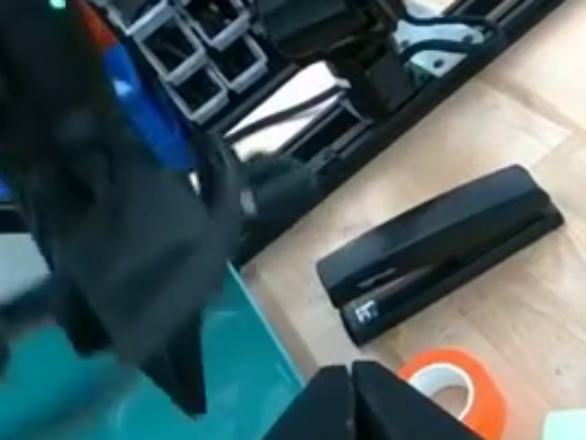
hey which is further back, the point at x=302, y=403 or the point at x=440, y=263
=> the point at x=440, y=263
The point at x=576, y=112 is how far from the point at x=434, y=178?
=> 10.7 cm
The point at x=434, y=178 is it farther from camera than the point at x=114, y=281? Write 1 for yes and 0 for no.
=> 1
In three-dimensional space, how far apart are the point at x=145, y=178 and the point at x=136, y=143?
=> 1.6 cm
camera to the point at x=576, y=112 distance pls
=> 50.2 cm
